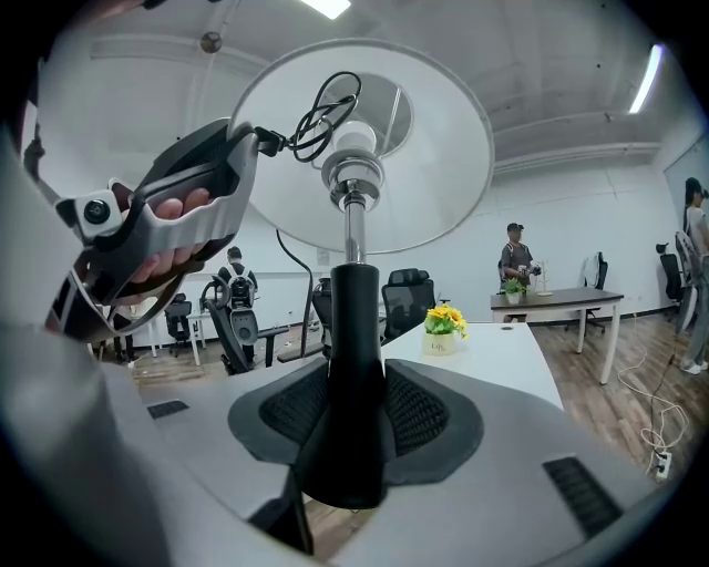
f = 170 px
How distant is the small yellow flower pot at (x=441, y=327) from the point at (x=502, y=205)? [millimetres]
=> They're about 3299 millimetres apart.
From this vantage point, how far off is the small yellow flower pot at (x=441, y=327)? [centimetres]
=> Somewhere near 54.9 centimetres.
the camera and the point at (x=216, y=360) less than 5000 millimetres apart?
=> Yes.
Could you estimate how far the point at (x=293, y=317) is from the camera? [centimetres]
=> About 443.2 centimetres from the camera.
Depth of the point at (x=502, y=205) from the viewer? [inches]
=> The depth is 91.7 inches.
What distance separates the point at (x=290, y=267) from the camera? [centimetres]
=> Looks like 451.2 centimetres.
